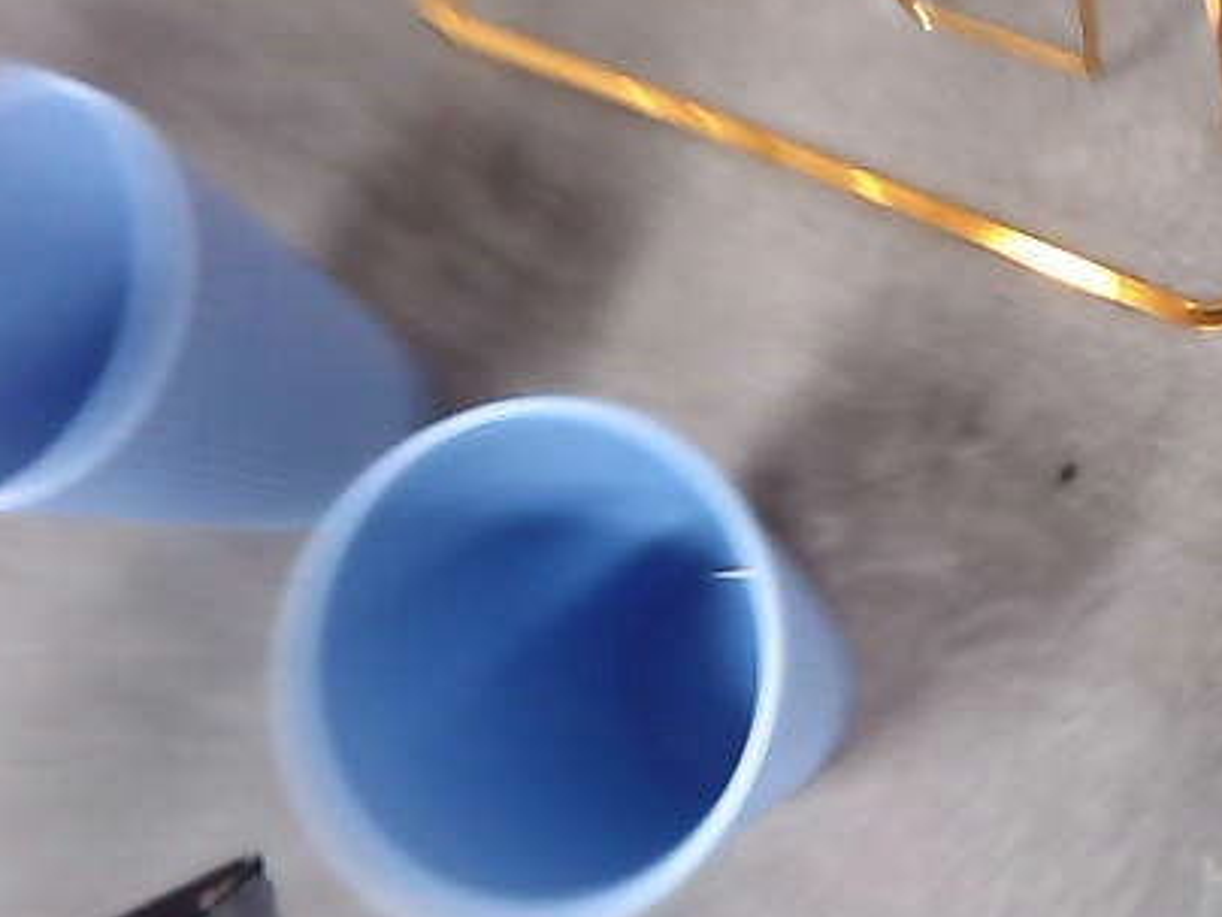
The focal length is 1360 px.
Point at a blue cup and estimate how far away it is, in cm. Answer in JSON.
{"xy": [65, 328], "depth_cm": 30.7}
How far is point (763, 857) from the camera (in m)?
0.31
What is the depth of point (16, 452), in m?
0.29
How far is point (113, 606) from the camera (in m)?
0.37
